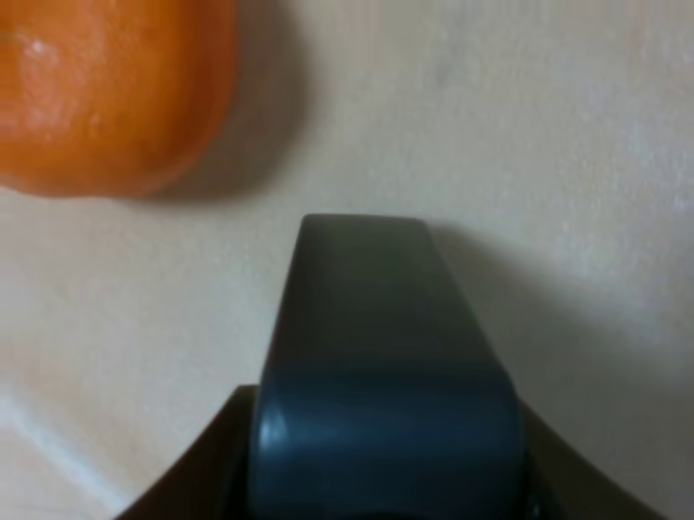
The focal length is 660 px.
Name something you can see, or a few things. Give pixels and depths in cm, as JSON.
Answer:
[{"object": "ball", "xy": [110, 88], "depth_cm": 13.6}]

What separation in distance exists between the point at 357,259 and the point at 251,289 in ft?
0.24

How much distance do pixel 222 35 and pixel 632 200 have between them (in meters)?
0.12

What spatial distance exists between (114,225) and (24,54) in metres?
0.07

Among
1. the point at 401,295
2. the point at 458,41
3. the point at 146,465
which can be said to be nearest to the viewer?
the point at 401,295

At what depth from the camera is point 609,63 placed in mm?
184

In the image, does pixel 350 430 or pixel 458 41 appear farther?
pixel 458 41

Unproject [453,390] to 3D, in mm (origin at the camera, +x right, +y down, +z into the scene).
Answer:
(14, 17, 87)

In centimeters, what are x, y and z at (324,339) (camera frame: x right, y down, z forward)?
(-0.4, 1.1, 9.5)

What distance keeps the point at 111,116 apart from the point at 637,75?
5.46 inches

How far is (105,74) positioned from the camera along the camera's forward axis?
0.445ft

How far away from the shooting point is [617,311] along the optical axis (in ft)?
0.65

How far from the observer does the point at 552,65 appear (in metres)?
0.18

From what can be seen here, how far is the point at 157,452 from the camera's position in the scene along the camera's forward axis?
0.690ft

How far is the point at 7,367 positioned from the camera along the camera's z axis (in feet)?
0.68

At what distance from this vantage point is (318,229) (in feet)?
0.52

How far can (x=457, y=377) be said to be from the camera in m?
0.09

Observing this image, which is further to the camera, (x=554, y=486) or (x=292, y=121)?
(x=292, y=121)
